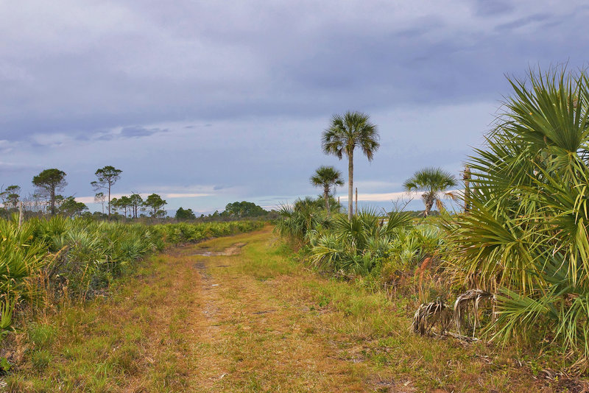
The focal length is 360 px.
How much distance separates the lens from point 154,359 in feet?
17.6

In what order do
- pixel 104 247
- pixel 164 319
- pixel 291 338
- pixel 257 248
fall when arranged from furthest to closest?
pixel 257 248 → pixel 104 247 → pixel 164 319 → pixel 291 338

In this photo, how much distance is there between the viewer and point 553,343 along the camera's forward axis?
4906 millimetres

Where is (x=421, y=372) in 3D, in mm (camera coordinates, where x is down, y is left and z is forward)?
(2320, -1678, 4742)

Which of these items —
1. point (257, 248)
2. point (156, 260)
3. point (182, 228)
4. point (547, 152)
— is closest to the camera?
point (547, 152)

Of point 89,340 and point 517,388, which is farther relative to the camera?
point 89,340

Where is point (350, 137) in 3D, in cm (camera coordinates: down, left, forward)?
(-440, -413, 2667)

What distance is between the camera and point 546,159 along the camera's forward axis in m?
5.21

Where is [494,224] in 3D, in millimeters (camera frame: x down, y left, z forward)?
(368, -2667, 4789)

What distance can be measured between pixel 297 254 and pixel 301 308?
8219 millimetres

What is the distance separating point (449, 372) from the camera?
4.70 meters

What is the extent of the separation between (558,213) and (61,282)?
9.84 meters

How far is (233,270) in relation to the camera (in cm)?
1514

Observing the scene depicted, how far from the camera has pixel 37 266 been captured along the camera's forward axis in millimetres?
7668

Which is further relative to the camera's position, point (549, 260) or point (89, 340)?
point (89, 340)

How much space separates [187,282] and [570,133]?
438 inches

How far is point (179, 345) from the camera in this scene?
606cm

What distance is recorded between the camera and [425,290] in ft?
25.1

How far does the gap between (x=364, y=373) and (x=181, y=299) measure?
6.13 metres

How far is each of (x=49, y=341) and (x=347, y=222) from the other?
853 centimetres

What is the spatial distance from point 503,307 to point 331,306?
166 inches

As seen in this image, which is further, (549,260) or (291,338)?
(291,338)

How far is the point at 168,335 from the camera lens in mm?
6504
